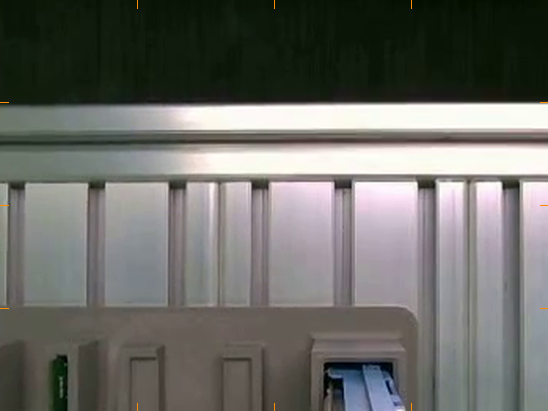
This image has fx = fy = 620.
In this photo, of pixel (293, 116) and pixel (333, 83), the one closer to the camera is pixel (293, 116).
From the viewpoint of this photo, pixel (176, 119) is 304 millimetres away.
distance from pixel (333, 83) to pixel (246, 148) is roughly 853 millimetres
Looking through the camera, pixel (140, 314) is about 292 millimetres away.
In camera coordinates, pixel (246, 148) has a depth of 301 millimetres.
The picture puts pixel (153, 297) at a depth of 300 millimetres.
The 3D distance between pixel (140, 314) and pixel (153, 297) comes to 11 millimetres.
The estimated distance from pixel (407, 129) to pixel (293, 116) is 55 millimetres.
